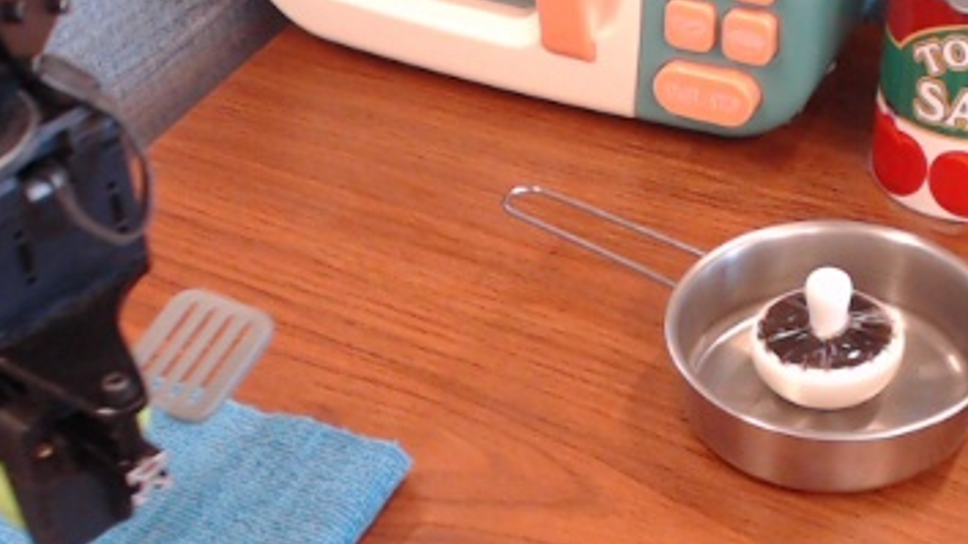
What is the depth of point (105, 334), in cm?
36.7
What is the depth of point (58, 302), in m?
0.374
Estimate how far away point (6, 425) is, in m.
0.371
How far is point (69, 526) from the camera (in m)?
0.393
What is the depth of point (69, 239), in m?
0.368
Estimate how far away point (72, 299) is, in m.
0.376
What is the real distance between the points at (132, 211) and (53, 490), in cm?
6.6
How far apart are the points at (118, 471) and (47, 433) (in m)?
0.019
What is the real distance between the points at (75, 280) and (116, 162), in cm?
2.8
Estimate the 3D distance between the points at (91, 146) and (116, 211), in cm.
1.8
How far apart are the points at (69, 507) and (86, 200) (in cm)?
7.6
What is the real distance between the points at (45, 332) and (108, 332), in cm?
1.4
